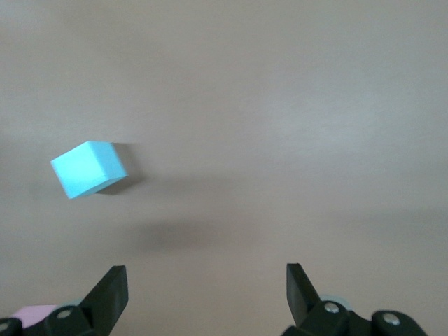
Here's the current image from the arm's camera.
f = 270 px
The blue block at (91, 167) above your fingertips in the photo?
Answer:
yes
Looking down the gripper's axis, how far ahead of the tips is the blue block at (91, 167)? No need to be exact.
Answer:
8 inches
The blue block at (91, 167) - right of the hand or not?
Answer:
no
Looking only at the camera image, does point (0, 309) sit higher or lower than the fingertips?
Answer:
lower
